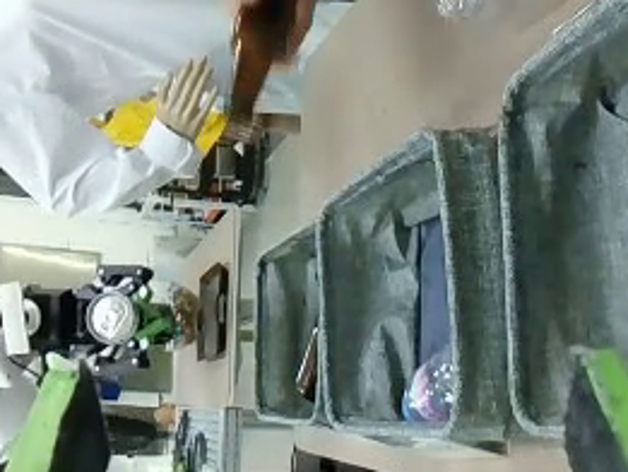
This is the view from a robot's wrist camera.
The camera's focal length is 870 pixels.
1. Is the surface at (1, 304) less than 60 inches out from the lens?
Yes.
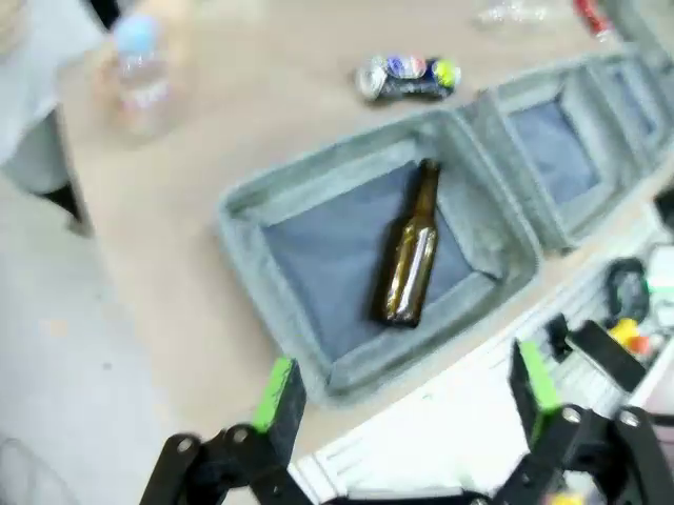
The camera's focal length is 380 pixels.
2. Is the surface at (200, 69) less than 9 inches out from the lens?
No.
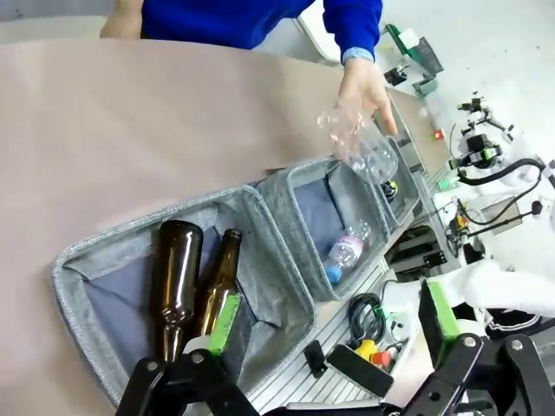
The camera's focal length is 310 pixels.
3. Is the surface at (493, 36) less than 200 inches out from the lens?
Yes.
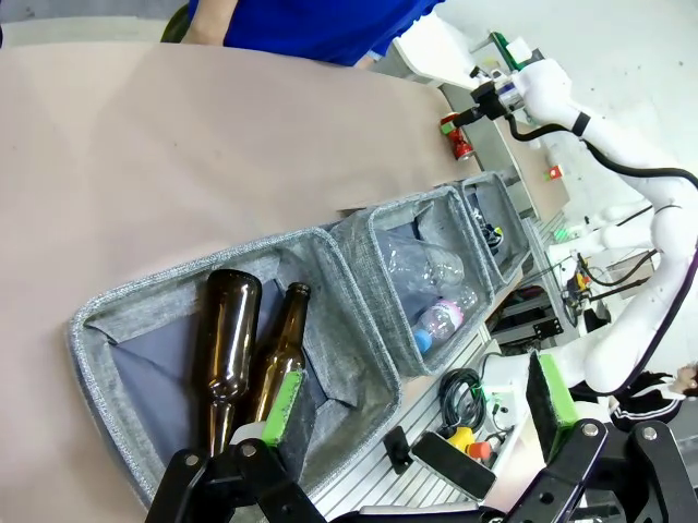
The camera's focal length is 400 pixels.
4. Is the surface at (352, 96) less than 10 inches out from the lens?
No.
